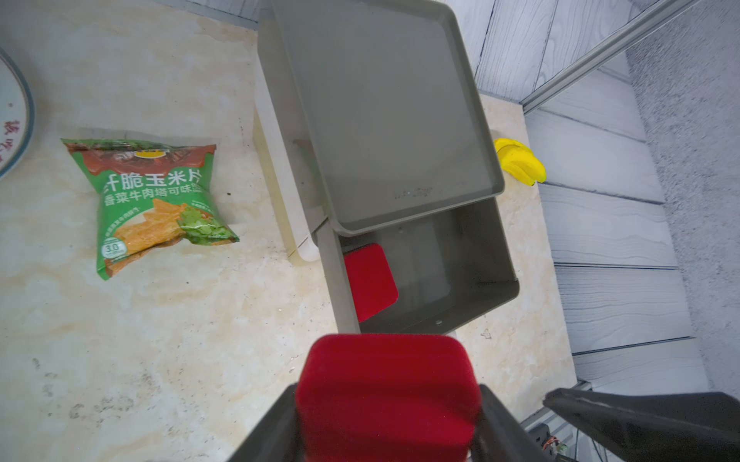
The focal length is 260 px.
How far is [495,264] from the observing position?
0.30 m

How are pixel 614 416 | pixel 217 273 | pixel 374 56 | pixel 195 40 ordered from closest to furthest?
pixel 614 416 → pixel 374 56 → pixel 217 273 → pixel 195 40

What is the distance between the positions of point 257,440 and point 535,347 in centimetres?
67.7

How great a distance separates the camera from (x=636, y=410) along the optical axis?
13.1cm

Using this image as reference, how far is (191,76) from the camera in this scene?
0.34 meters

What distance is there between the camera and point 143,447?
0.27 meters

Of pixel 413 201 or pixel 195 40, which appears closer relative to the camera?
pixel 413 201

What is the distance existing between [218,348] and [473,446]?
329mm

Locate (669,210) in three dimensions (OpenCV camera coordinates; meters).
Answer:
(0.616, -0.070, 0.547)

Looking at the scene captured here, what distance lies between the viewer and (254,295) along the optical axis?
0.34 m

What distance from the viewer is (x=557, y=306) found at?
25.82 inches

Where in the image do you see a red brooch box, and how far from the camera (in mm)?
(386, 395), 74 mm

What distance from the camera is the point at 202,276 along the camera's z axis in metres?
0.32

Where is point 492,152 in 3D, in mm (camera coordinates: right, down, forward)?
(123, -93, 279)

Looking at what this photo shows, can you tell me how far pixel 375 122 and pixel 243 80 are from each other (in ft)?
0.92

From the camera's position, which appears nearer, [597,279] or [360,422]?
[360,422]

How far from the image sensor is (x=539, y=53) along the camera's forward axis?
1.924 ft

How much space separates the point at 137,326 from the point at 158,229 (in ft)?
0.36
